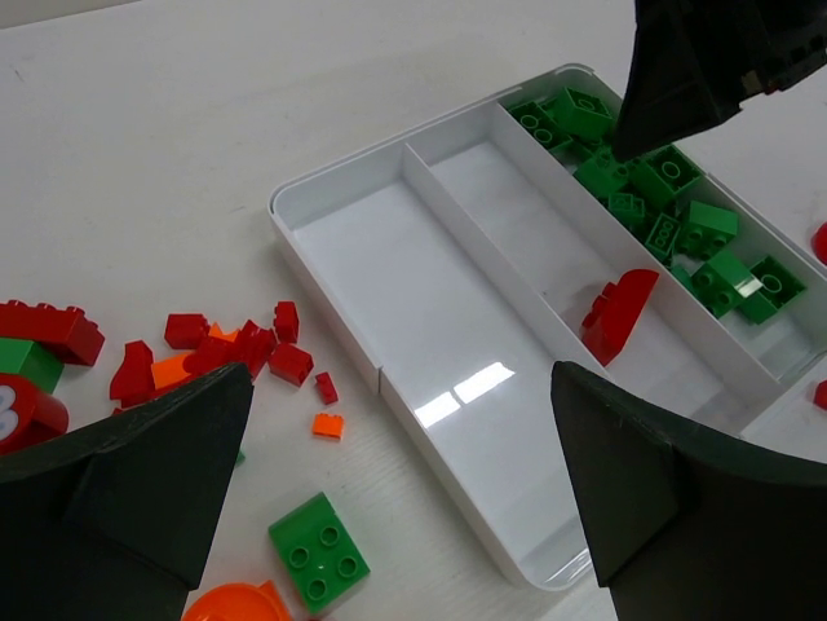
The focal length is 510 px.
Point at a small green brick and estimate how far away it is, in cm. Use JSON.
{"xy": [711, 227], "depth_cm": 32.4}
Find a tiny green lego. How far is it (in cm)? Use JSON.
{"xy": [319, 555], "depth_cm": 23.5}
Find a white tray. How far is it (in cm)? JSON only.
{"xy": [455, 255], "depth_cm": 33.9}
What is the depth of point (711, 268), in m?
0.310
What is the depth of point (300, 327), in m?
0.310
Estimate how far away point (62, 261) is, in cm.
31.9
